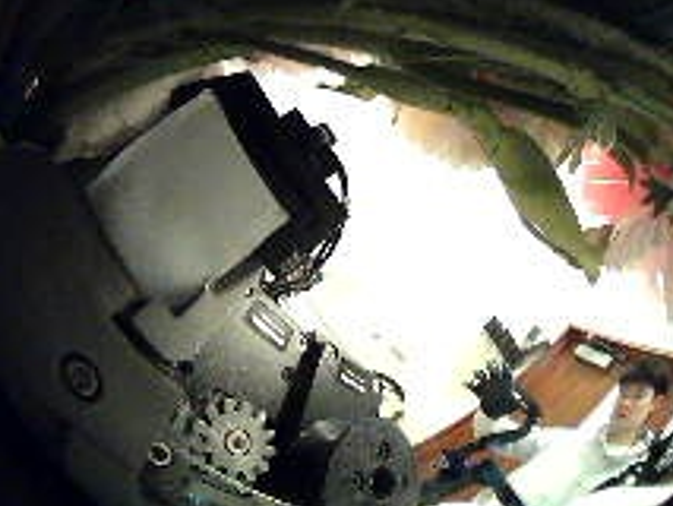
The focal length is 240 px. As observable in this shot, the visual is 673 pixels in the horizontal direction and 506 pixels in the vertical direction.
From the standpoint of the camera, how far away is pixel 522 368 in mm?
1276

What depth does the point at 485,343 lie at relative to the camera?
132.7 centimetres

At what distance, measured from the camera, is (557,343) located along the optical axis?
1200 mm

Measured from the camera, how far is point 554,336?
126.8 cm
